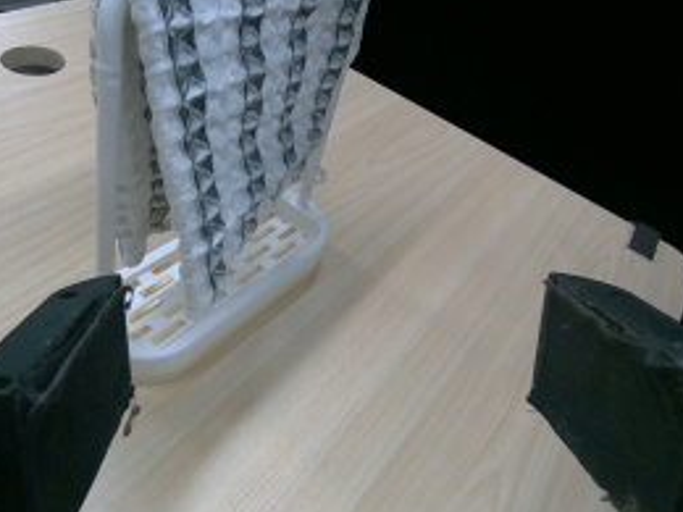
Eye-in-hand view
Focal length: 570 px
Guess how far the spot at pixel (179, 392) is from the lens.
28 cm
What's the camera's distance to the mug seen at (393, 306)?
This image doesn't seem to have a mug in it.
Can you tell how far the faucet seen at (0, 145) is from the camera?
I'd need a view that shows the faucet, and this one doesn't.
